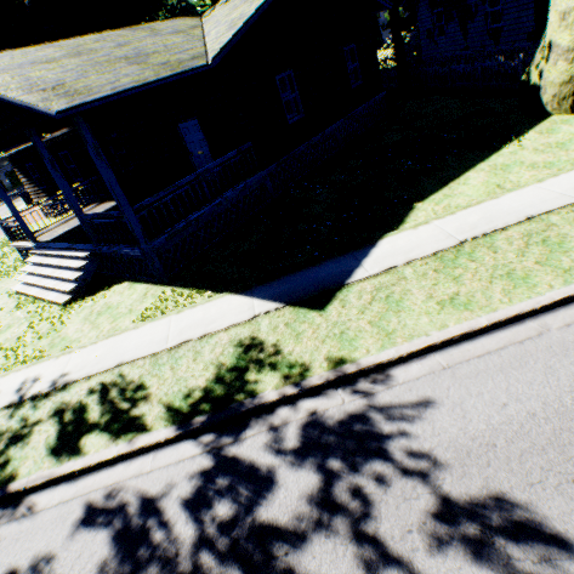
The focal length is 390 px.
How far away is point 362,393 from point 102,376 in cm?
472

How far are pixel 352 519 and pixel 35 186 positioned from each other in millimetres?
26753

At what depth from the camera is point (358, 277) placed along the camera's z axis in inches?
286

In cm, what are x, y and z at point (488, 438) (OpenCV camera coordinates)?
(204, 154, 418)

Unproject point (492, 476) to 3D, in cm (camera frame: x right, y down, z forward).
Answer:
(191, 177, 386)

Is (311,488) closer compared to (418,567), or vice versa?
(418,567)

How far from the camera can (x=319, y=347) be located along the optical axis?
593cm

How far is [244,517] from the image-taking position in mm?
4206

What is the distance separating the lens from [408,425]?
4.56 metres

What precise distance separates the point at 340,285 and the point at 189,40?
986 cm

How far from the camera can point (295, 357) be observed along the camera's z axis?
233 inches

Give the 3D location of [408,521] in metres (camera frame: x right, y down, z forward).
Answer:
(1.10, 2.13, 3.74)

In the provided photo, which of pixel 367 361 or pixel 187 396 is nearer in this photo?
pixel 367 361

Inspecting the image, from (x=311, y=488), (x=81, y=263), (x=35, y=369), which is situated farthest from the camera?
(x=81, y=263)

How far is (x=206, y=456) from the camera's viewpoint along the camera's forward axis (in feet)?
16.4

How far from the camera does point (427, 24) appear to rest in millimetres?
24287

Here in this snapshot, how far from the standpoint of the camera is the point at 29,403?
22.9 feet

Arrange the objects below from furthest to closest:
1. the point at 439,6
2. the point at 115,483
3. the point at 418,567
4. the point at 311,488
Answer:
the point at 439,6
the point at 115,483
the point at 311,488
the point at 418,567

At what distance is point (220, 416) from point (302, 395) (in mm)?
1162

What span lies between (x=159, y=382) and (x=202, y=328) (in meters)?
1.38

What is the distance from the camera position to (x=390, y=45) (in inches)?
2031

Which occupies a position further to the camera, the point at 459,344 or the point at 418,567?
the point at 459,344

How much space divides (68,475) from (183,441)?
1673mm
